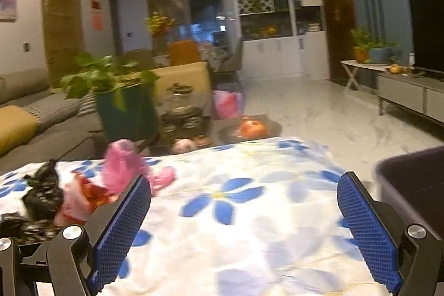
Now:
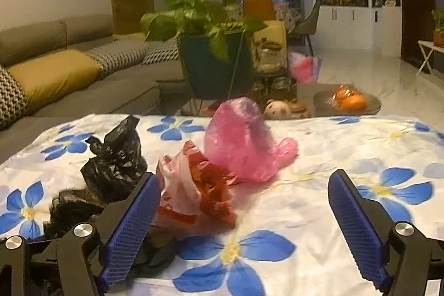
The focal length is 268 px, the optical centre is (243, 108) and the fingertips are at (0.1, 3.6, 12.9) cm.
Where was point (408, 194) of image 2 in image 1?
[239, 196]
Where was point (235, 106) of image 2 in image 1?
[116, 145]
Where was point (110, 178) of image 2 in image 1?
[37, 201]
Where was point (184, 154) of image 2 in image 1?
[76, 178]
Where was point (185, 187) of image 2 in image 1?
[79, 200]
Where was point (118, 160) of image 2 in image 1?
[43, 189]
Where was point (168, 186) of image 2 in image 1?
[68, 200]
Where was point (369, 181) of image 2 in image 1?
[210, 190]
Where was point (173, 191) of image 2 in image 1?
[72, 203]
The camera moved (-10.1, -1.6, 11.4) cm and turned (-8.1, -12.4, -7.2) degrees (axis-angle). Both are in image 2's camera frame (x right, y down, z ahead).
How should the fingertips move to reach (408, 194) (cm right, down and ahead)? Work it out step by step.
Same point in image 1: (239, 196)
Lens distortion: too large to triangulate
Depth: about 20.8 cm
Right of the camera: about 15.5 cm
Down from the camera: about 8.0 cm
Offset = (right, down, depth) - fingertips = (15.5, 8.0, 20.8) - (0.1, 3.6, 12.9) = (15.4, 4.4, 7.9) cm
Between the fingers? no
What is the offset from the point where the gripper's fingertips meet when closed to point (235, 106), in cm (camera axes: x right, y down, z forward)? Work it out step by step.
Same point in image 1: (116, 145)
Lens distortion: too large to triangulate
Depth: about 28.9 cm
Right of the camera = (x - centre x) * depth / focal length = (235 - 243) * 28.9 / 268 = -0.9 cm
Down from the camera = (y - centre y) * depth / focal length = (106 - 108) * 28.9 / 268 = -0.2 cm
Offset = (right, down, depth) - fingertips = (-0.9, -0.2, 28.9) - (0.1, 3.6, 12.9) = (-1.0, -3.8, 16.0) cm
Between the fingers? no
